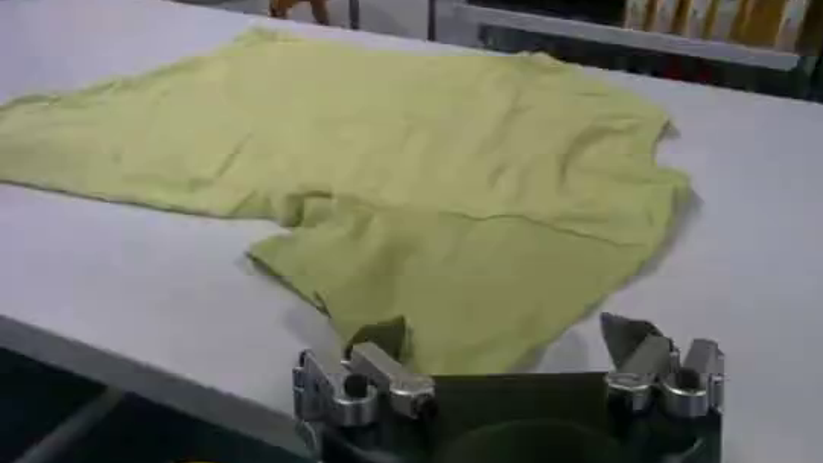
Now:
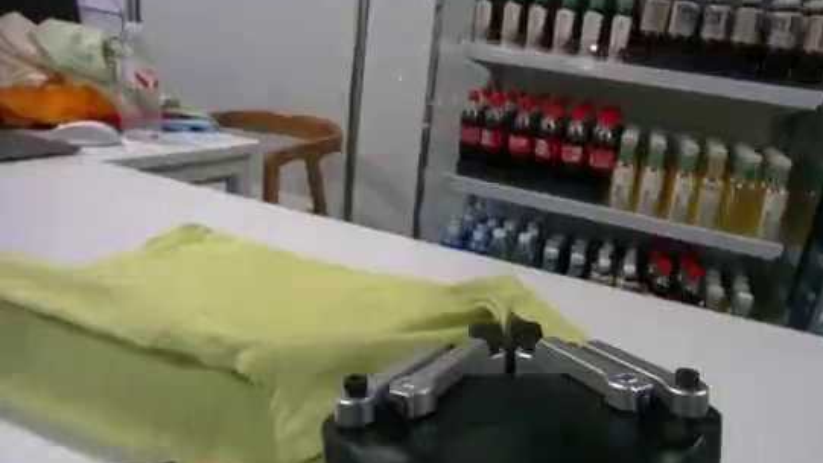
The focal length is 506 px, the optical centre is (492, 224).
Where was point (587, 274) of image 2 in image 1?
hidden
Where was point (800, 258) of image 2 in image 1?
[815, 68]
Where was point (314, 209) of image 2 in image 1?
hidden
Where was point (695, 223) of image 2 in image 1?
[712, 37]
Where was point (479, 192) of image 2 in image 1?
[491, 21]
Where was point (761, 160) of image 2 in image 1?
out of view
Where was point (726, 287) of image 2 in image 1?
hidden
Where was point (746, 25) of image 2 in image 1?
out of view
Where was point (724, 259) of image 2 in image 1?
[738, 74]
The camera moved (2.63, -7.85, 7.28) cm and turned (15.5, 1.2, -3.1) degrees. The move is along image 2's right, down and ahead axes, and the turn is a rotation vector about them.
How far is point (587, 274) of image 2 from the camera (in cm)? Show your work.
Match in image 1: hidden, so can't triangulate
Depth by eye ≈ 138.8 cm
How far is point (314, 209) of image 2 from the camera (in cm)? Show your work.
Match in image 1: hidden, so can't triangulate
Depth by eye ≈ 173.0 cm
